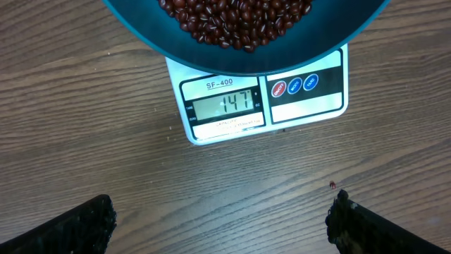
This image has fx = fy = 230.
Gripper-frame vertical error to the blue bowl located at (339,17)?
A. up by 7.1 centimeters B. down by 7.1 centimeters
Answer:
A. up by 7.1 centimeters
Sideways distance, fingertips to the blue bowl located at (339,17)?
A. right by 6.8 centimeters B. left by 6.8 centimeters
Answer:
A. right by 6.8 centimeters
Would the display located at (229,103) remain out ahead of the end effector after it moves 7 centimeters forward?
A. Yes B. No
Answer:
A. Yes
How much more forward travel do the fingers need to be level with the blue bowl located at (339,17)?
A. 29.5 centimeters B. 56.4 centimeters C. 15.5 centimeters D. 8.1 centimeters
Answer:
D. 8.1 centimeters
